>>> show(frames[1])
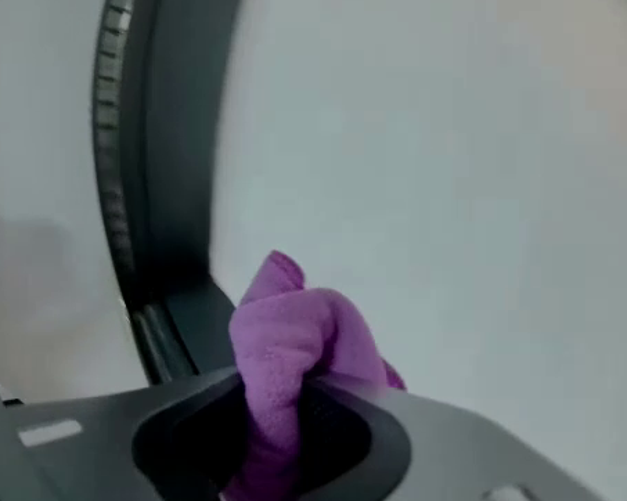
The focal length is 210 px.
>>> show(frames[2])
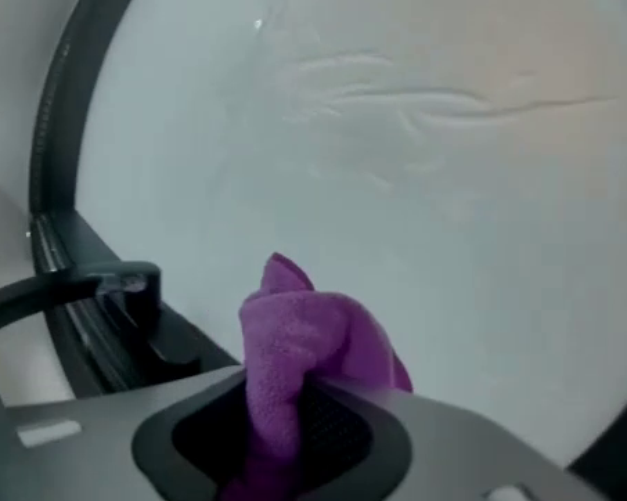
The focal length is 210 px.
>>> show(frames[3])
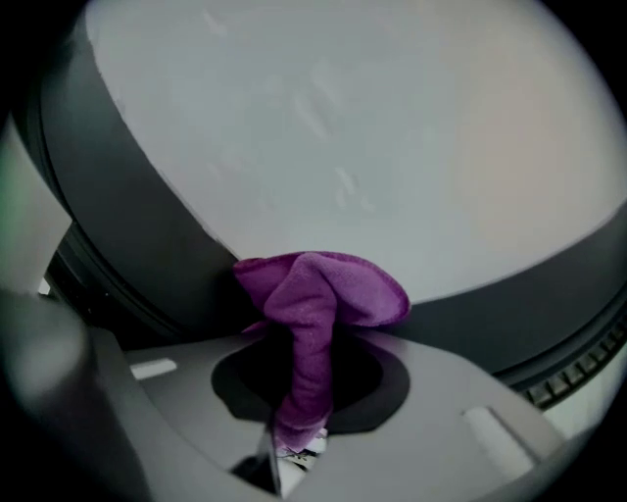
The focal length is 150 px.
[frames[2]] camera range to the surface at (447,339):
11.0 centimeters
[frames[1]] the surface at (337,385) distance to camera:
7.6 centimeters
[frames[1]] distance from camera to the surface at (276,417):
7.3 centimeters
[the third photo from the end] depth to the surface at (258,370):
7.8 centimeters
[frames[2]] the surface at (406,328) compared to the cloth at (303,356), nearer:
The cloth at (303,356)
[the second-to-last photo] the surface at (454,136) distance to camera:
9.8 centimeters
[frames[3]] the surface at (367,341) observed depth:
7.1 centimeters
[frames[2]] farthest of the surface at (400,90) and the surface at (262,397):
The surface at (400,90)
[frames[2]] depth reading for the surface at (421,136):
10.4 centimeters
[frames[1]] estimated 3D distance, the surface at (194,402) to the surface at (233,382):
2.2 centimeters
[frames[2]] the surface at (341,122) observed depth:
11.7 centimeters
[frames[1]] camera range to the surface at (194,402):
5.3 centimeters
